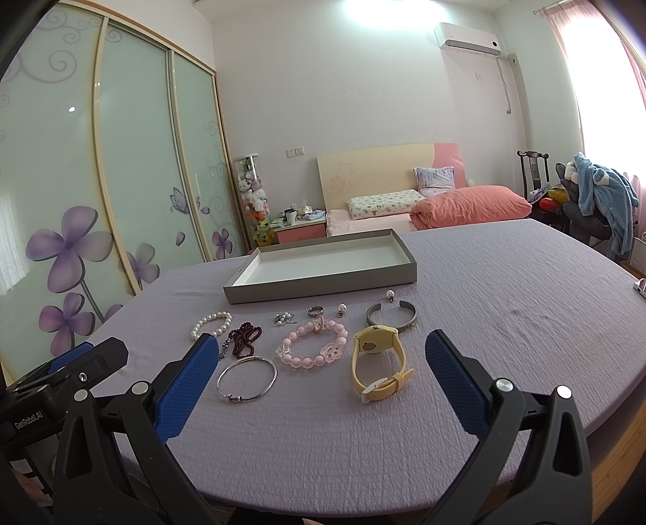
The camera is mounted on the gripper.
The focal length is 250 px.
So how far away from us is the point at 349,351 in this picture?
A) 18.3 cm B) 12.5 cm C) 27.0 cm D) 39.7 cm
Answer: C
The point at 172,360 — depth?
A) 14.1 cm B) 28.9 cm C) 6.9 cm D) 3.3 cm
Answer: B
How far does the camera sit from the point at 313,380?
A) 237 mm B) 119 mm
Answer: A
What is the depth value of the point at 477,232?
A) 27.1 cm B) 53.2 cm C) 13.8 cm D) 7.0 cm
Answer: B
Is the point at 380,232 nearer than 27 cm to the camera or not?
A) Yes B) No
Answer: B
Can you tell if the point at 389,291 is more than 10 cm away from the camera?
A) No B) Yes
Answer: B
